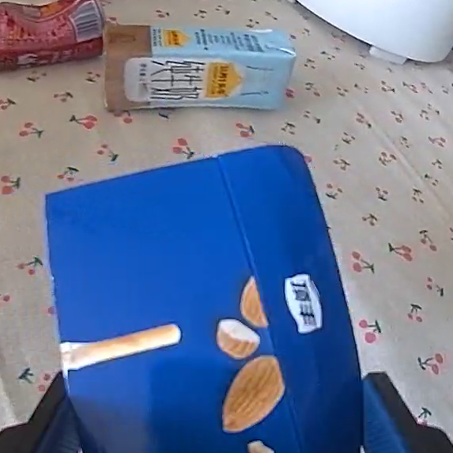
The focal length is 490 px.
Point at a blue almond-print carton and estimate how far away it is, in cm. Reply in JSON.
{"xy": [203, 320], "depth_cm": 10.5}
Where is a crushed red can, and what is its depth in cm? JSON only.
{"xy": [67, 28], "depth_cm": 28.6}
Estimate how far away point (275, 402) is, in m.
0.102
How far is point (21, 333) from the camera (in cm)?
21.1
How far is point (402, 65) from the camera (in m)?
0.446
